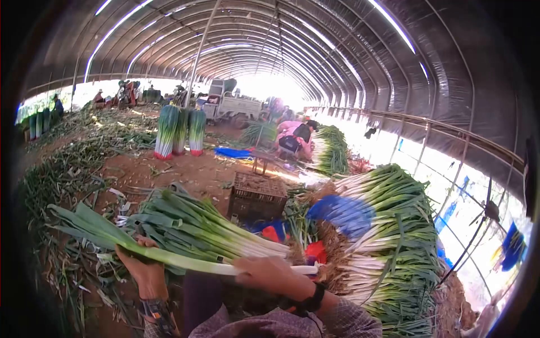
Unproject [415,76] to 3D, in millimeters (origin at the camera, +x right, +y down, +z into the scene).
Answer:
(3013, -2197, 2253)

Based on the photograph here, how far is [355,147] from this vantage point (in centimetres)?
520.6

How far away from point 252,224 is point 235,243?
76.7 cm

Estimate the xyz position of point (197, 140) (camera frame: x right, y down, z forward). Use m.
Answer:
(-1.059, -0.525, 2.181)

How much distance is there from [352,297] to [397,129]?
4079 millimetres

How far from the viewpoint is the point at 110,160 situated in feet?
3.923

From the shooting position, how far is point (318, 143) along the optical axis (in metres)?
3.356

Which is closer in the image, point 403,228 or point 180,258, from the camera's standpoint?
point 180,258

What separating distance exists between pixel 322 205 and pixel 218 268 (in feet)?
3.683

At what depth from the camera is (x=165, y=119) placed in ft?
5.223

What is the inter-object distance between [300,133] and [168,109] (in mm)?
2029

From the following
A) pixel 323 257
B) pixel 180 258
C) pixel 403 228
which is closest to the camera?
pixel 180 258

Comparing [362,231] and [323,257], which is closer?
[362,231]

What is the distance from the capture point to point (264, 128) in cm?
313.2

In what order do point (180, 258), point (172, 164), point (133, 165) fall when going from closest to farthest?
point (180, 258) < point (133, 165) < point (172, 164)

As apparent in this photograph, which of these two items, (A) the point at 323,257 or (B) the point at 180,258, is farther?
(A) the point at 323,257

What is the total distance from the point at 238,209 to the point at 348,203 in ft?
2.957

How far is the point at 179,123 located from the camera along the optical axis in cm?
186.1

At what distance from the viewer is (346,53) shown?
4.134 m

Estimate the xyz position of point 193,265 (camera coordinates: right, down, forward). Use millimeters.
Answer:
(-163, 175, 291)

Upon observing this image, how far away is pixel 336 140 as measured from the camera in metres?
3.421

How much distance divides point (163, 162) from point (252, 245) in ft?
5.524

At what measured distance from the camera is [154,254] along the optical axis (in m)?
0.266
